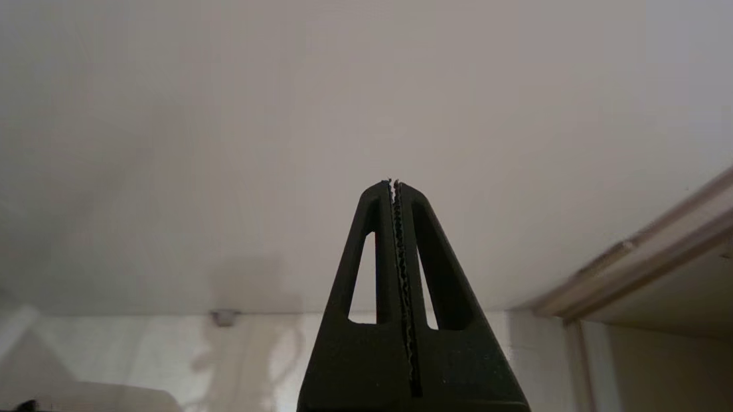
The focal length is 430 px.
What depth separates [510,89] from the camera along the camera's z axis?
335 mm

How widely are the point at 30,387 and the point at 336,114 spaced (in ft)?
2.453

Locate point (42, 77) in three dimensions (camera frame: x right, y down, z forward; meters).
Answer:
(-0.219, -0.087, 0.283)

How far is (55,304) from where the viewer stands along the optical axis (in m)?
0.688

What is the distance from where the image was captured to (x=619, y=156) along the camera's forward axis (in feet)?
1.407

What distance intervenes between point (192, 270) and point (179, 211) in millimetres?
172

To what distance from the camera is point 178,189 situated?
1.354 ft

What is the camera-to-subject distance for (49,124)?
320 mm

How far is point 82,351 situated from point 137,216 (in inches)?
17.54

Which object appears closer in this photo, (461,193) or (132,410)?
(461,193)

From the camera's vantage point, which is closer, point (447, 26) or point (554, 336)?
point (447, 26)

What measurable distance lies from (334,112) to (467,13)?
0.392 ft

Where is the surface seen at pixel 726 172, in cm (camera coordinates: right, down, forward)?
(38.3, -3.6, 46.8)

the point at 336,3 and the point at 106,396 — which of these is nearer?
the point at 336,3

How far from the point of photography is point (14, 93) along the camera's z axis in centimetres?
29.2

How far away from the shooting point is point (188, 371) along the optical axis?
0.735 m

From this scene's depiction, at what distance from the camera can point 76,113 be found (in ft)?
1.026

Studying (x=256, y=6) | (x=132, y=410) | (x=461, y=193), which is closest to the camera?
(x=256, y=6)

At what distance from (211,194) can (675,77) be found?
0.411 m

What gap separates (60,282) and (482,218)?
596 mm

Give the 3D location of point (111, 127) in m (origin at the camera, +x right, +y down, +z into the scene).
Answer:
(-0.200, -0.062, 0.330)

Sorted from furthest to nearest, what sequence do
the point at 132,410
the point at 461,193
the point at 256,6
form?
the point at 132,410 → the point at 461,193 → the point at 256,6

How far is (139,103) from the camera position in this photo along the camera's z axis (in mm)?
311
